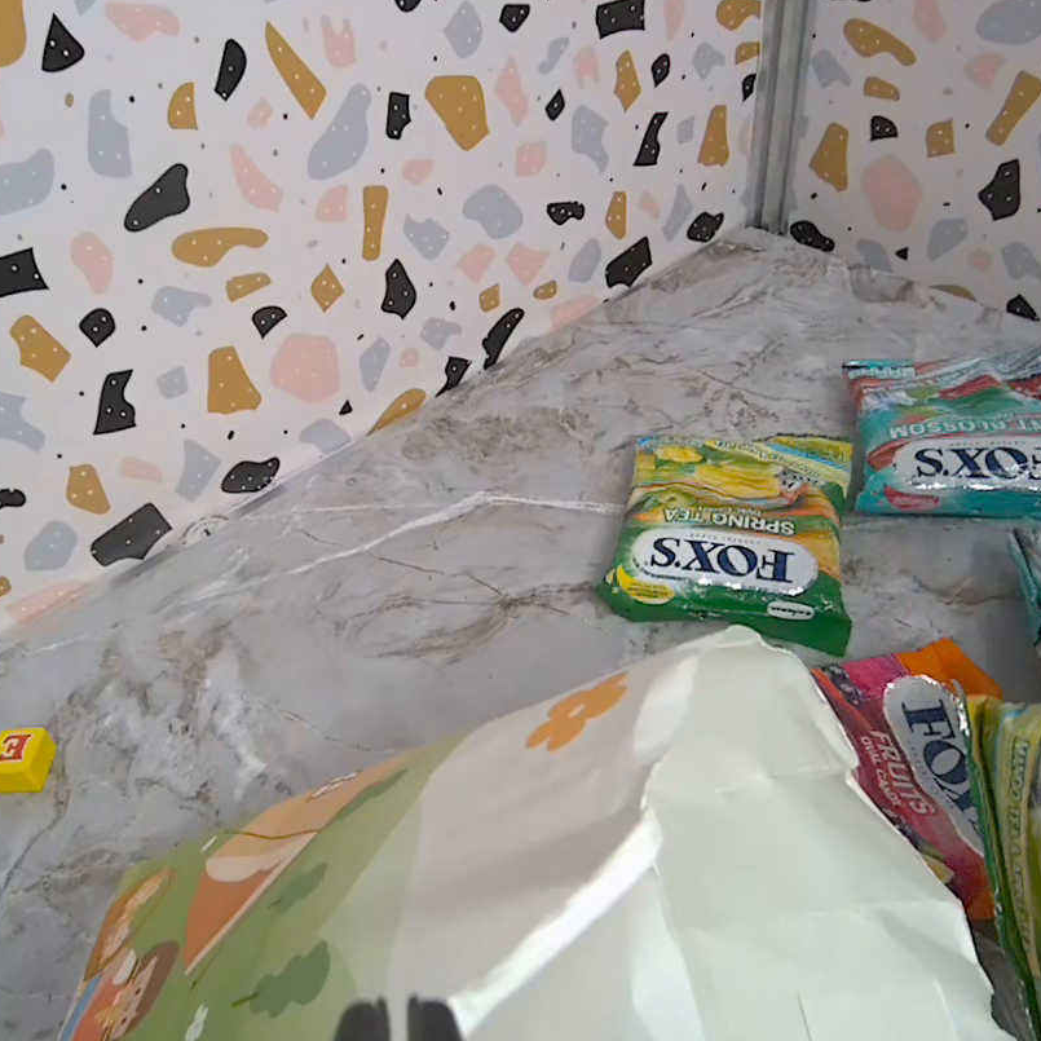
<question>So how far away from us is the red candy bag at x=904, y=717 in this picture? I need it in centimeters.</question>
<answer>41.7 centimeters</answer>
